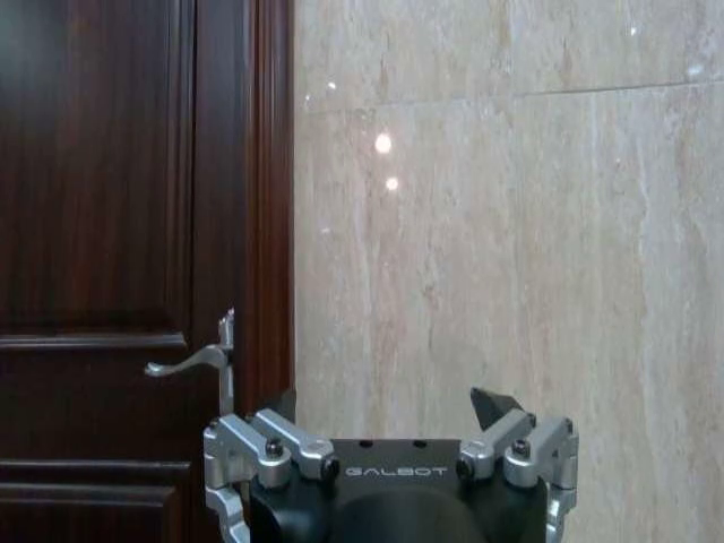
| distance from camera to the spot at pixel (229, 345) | 50.5 cm |
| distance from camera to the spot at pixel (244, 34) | 43.7 cm |
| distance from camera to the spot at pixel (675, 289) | 37.9 cm |
